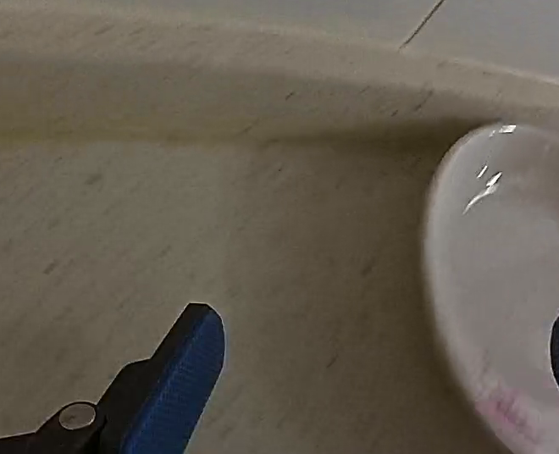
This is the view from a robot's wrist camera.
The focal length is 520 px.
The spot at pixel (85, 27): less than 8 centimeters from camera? No
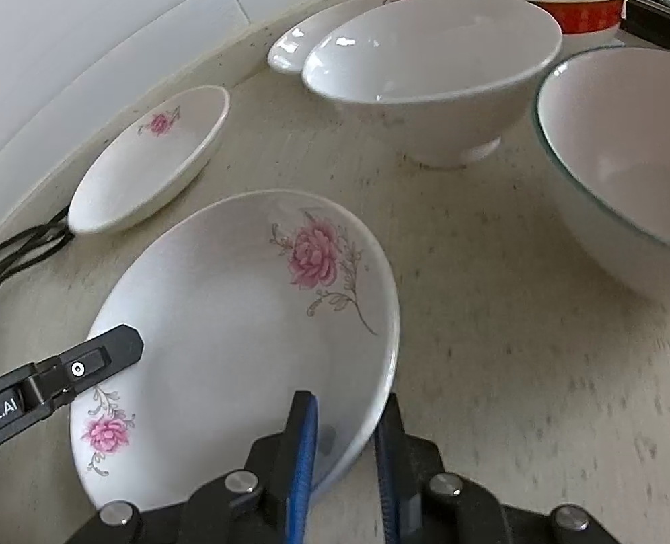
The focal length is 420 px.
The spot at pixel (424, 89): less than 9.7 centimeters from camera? No
